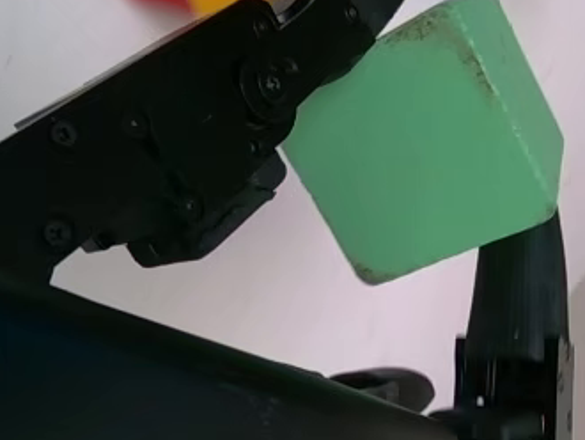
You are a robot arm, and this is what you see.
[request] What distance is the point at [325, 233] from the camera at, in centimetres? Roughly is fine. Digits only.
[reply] 39
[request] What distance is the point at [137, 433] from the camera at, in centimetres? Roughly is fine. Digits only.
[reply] 6
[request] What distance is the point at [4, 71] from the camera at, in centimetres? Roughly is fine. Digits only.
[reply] 25
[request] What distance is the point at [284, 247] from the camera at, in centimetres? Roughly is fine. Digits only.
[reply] 37
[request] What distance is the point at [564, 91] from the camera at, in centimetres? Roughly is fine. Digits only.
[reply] 54
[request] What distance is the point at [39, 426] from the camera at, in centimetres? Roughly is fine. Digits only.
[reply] 6
